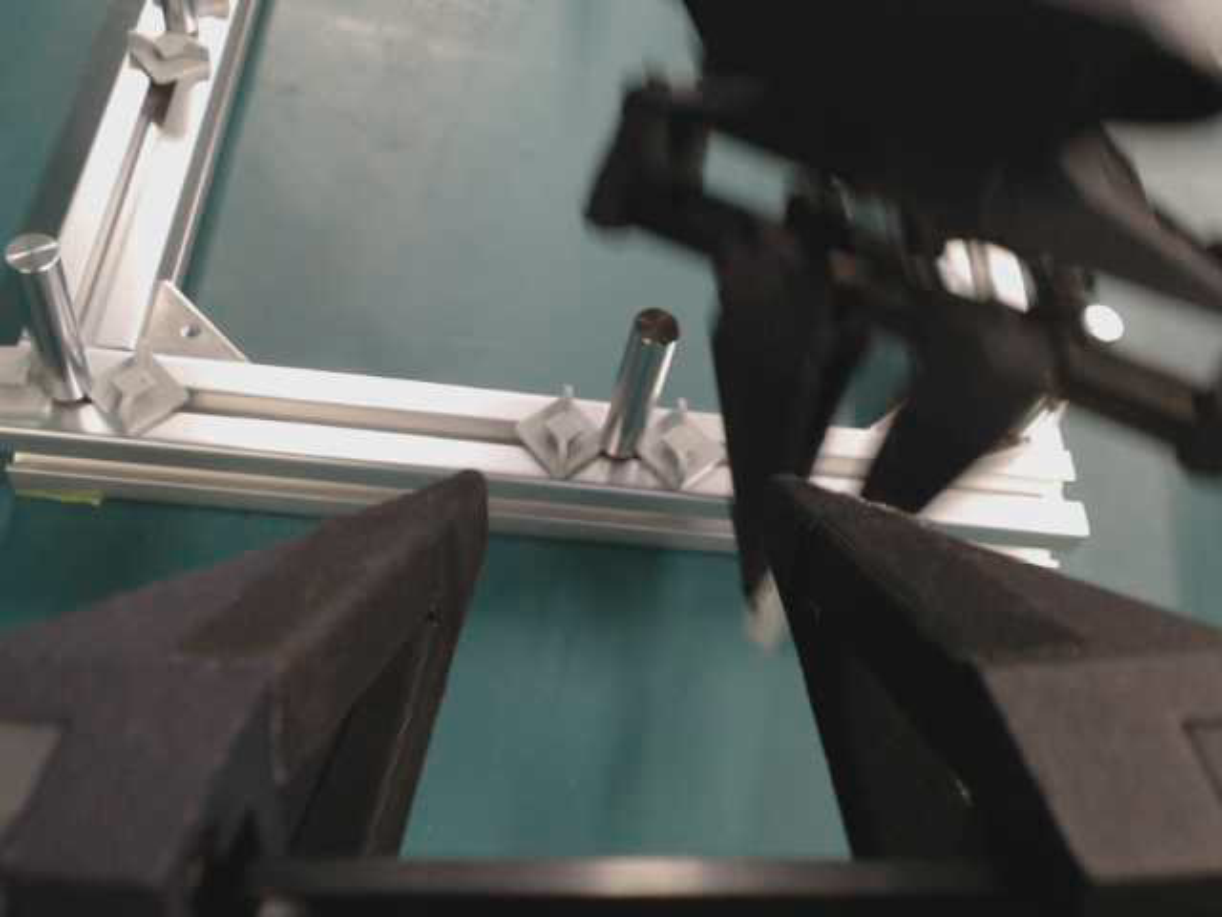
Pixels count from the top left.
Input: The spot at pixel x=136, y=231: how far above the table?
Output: Its height is 0.8 in.
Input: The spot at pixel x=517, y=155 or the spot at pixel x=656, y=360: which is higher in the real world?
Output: The spot at pixel x=656, y=360 is higher.
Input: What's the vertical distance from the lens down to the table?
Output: It's 11.9 in up.
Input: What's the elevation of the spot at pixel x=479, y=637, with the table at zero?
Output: It's 0.0 in up.
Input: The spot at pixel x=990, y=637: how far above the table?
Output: It's 9.5 in up.
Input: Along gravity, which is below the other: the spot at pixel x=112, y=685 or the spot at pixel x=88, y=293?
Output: The spot at pixel x=88, y=293 is lower.
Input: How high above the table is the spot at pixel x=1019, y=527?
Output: Its height is 1.0 in.
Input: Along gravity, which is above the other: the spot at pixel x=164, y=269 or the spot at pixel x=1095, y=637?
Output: The spot at pixel x=1095, y=637 is higher.
